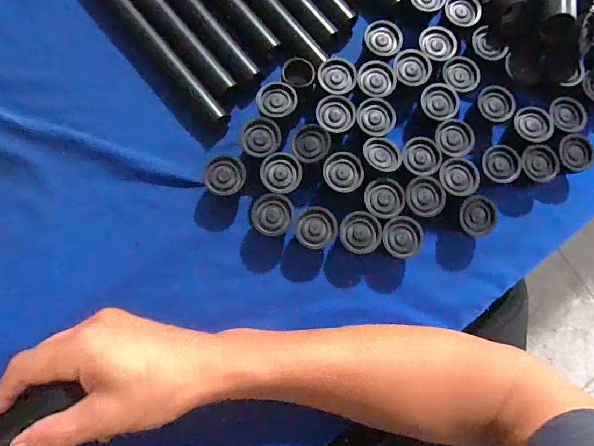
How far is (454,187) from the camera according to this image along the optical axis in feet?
1.12

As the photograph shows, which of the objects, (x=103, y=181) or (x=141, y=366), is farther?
(x=103, y=181)

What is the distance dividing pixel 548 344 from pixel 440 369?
949 mm

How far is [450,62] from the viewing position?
1.183 ft

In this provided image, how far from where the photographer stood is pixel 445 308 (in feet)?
1.18

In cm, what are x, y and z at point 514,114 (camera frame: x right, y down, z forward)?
(19.9, -9.9, 35.5)

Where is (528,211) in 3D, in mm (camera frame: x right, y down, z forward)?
(222, -11, 374)

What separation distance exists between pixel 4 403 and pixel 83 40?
30.6 cm

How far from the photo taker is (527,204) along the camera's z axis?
37.5 cm

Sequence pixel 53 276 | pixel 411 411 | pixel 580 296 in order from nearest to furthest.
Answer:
pixel 411 411, pixel 53 276, pixel 580 296

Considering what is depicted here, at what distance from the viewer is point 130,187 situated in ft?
1.17

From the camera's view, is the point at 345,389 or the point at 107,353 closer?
the point at 107,353

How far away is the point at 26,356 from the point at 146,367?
74 millimetres

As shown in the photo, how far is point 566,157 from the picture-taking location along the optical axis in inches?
13.90

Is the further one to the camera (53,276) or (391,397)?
(53,276)

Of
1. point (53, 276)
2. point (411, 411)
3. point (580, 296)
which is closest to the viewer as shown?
point (411, 411)

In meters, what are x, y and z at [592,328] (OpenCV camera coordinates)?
(0.771, 0.276, 1.021)

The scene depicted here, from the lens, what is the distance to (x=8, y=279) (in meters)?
0.34

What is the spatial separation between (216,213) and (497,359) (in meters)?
0.25

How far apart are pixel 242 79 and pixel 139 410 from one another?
273 mm

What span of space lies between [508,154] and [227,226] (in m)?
0.26

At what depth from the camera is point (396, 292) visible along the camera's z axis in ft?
1.17

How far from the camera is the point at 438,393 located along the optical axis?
0.911 ft
